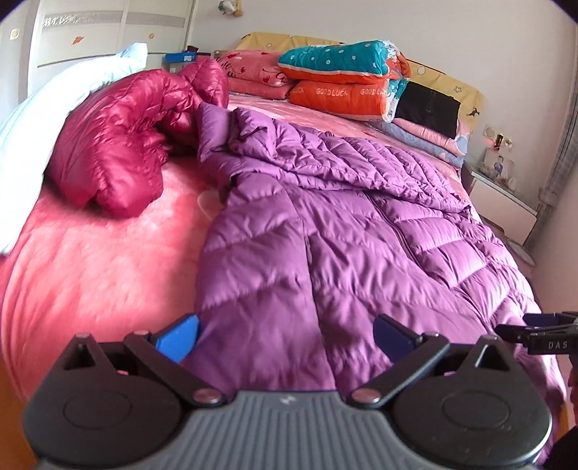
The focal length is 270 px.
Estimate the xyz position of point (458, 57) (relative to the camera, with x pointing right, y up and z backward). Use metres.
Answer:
(1.123, 1.305, -1.136)

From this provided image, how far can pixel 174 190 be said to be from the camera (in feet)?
1.006

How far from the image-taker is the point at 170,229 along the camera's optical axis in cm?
24.6

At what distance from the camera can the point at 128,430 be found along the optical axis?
45 mm

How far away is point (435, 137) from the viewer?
1160 millimetres

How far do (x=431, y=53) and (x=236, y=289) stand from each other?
78.08 inches

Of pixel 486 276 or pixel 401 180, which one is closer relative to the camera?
pixel 486 276

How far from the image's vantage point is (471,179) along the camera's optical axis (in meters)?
1.205

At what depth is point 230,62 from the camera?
1.398 metres

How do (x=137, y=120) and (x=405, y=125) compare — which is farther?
(x=405, y=125)

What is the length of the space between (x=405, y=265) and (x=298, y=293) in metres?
0.131

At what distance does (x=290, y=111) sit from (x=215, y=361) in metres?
1.156

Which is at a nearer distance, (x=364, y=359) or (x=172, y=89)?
(x=364, y=359)

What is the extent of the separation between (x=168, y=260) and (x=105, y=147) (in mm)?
120

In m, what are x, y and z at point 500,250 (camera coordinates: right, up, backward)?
(0.351, 0.011, -0.345)

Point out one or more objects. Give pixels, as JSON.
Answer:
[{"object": "pale blue duvet", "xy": [47, 108]}]

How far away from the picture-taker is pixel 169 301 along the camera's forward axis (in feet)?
0.602

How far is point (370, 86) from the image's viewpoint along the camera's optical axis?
43.43 inches
